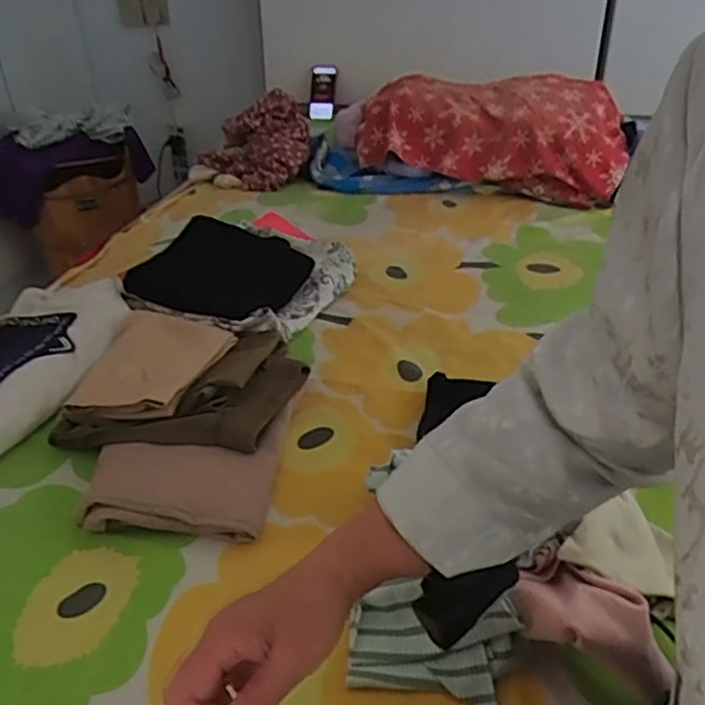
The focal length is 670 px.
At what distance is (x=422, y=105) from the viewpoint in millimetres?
1560

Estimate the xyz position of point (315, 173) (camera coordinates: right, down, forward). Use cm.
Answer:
(-8.9, -43.5, 162.6)

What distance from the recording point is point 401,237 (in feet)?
4.442

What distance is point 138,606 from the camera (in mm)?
649

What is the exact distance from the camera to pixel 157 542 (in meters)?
0.708

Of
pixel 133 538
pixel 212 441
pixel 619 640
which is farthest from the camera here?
pixel 212 441

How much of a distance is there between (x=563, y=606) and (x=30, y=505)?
22.46 inches

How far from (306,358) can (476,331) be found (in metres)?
0.269

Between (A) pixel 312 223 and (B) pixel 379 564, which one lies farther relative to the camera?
(A) pixel 312 223

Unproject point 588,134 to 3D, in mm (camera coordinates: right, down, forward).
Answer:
(504, -466, 1434)

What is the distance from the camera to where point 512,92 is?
150.2 cm

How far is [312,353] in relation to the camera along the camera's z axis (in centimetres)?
102.7

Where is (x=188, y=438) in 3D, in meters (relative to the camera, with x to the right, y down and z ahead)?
(-0.191, 0.100, 0.784)

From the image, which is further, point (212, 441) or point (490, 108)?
point (490, 108)

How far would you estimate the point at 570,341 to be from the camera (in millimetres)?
408

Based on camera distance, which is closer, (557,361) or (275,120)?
(557,361)

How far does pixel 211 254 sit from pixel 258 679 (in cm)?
87.4

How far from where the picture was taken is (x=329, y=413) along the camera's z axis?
900 mm

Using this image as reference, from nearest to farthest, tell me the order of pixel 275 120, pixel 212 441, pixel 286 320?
pixel 212 441
pixel 286 320
pixel 275 120

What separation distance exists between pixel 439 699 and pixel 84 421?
0.518m

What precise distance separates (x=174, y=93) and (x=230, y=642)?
8.480 feet

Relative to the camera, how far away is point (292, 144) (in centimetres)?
160.8
